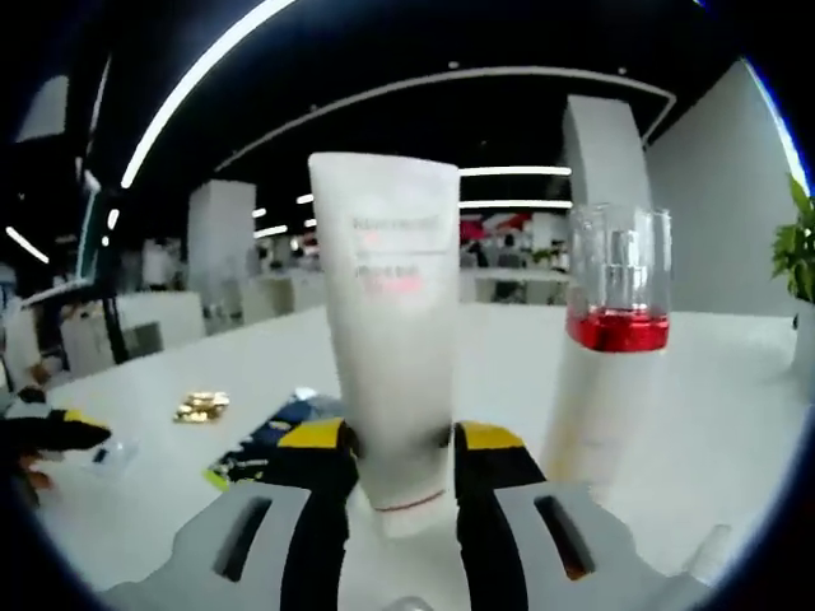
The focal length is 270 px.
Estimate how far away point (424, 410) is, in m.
0.101
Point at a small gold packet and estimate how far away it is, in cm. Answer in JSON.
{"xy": [199, 407], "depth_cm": 23.3}
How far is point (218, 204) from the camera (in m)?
3.356
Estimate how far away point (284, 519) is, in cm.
4.6
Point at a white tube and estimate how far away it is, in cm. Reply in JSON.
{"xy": [386, 210], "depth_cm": 8.0}
